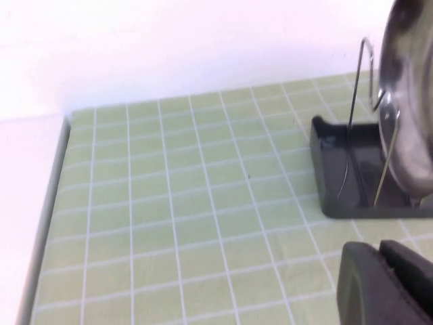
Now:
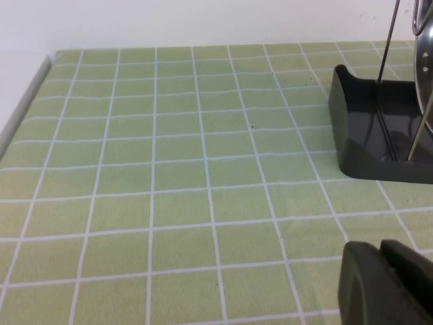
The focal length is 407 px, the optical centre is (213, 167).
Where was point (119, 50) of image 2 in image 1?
[126, 106]
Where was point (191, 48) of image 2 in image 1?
[189, 97]
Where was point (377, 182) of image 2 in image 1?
[352, 221]
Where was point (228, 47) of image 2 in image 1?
[220, 92]
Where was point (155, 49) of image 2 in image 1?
[158, 102]
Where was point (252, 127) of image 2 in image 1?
[249, 177]
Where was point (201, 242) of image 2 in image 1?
[220, 290]
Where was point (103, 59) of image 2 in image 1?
[115, 117]
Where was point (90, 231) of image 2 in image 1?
[134, 288]
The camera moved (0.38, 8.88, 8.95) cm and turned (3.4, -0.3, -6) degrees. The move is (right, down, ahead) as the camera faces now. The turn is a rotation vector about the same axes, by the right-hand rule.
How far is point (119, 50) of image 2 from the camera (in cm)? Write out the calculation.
In image 1: (126, 106)
Lens distortion: small
With the camera's turn undone = (126, 106) rotated by (-3.4, 0.3, 6) degrees = (134, 122)
Shift in y = 122 - 50 = 72 px
Pixels from centre = 122 - 167 = -45 px
Depth = (focal length · move down - pixels from centre · move ahead) / shift = (407 · 8.88 - (-45) · 8.95) / 72 = (3614.16 - (-402.75)) / 72 = 4016.91 / 72 = 55.8 cm
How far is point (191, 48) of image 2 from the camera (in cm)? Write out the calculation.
In image 1: (189, 97)
Lens distortion: small
With the camera's turn undone = (189, 97) rotated by (-3.4, 0.3, 6) degrees = (197, 120)
Shift in y = 120 - 48 = 72 px
Pixels from centre = 120 - 167 = -47 px
Depth = (focal length · move down - pixels from centre · move ahead) / shift = (407 · 8.88 - (-47) · 8.95) / 72 = (3614.16 - (-420.65)) / 72 = 4034.81 / 72 = 56.0 cm
